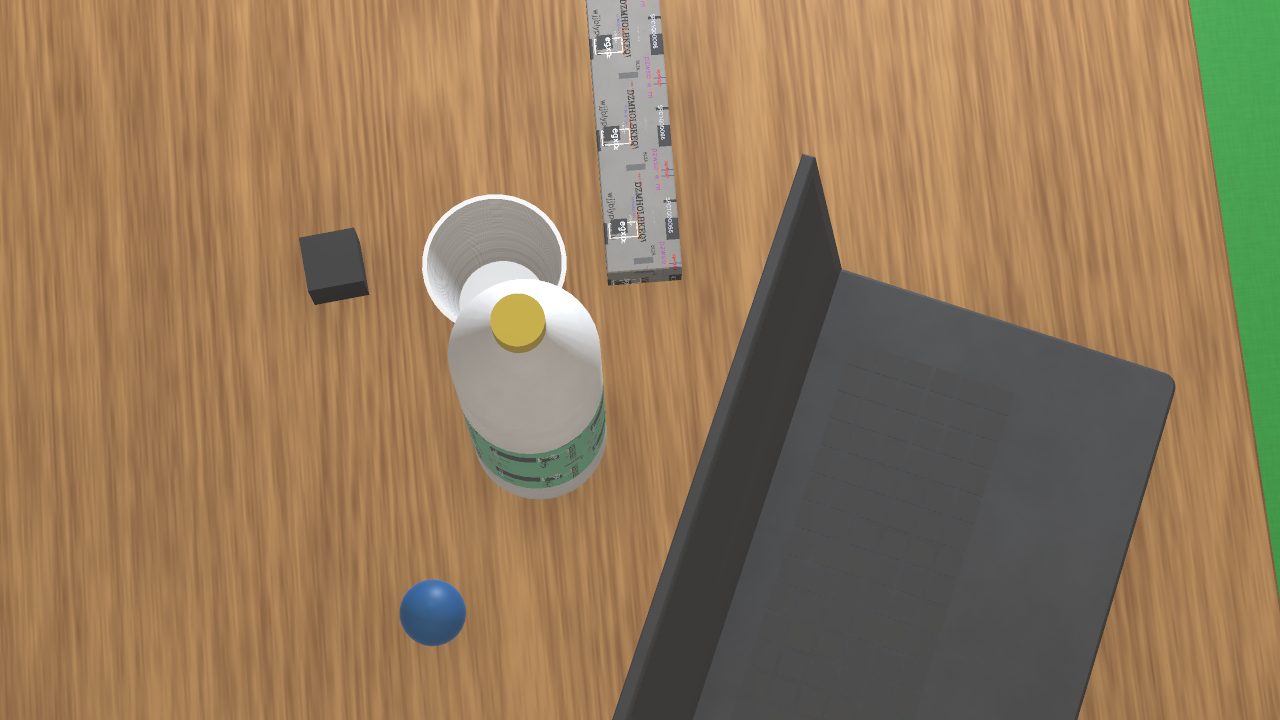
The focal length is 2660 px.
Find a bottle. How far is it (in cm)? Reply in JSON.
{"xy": [530, 387], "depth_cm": 149.5}
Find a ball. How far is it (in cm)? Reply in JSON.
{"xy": [432, 612], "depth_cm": 168.8}
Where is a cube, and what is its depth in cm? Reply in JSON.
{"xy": [334, 266], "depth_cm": 174.5}
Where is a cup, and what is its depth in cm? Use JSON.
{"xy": [489, 250], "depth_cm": 176.1}
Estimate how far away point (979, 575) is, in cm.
172.3
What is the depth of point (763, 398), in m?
1.621
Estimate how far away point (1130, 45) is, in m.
1.818
